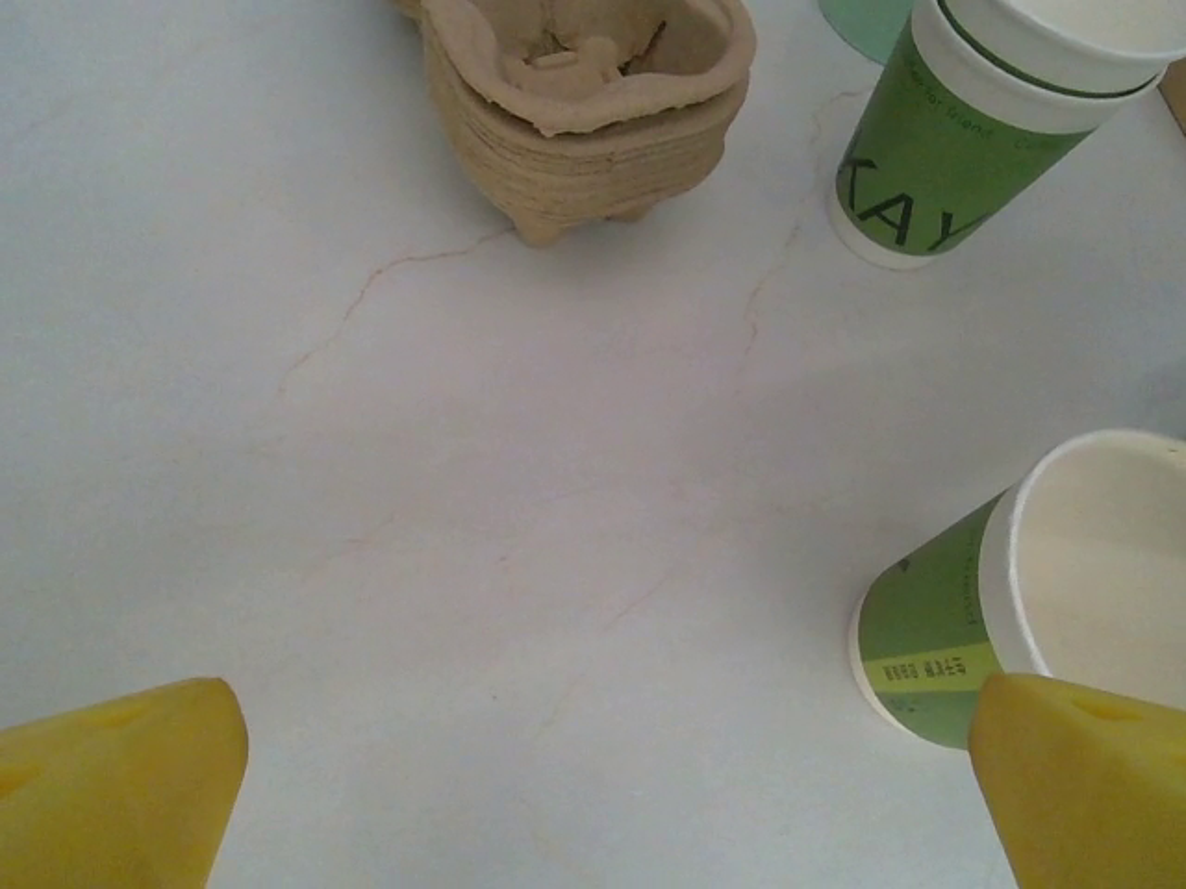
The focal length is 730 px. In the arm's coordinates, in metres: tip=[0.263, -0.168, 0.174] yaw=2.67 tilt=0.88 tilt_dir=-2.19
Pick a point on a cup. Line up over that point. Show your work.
Cup: pixel (1057, 582)
Spot straight below the gripper: (521, 748)
Gap right in the image ~ 0.161 m
Gap up in the image ~ 0.046 m
Image right, in the arm's axes = (cos(yaw), sin(yaw)) = (cos(2.67), sin(2.67)) = (-0.891, 0.454)
Image up, in the arm's axes = (-sin(yaw), cos(yaw)) = (-0.454, -0.891)
Move = gap right * image right + gap up * image up = 0.161 * (-0.891, 0.454) + 0.046 * (-0.454, -0.891) = (-0.164, 0.032) m
New position = tip + move = (0.263, -0.168) + (-0.164, 0.032) = (0.099, -0.136) m
Distance to move = sqrt((-0.164)**2 + 0.032**2) = 0.167 m
Lined up before the move (within 0.02 m)? 0.167 >= 0.02, so no
